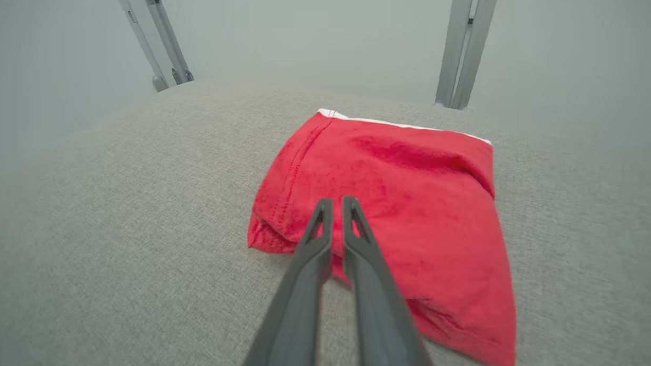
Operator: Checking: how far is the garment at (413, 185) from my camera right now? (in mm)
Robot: 177
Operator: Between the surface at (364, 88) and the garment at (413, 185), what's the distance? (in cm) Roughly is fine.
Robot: 60
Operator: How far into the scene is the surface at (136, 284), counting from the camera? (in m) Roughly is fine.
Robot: 0.19
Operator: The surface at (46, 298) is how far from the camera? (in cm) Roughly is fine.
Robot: 20
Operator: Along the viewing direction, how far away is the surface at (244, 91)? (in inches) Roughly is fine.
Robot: 18
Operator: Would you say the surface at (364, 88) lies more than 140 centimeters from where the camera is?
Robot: No
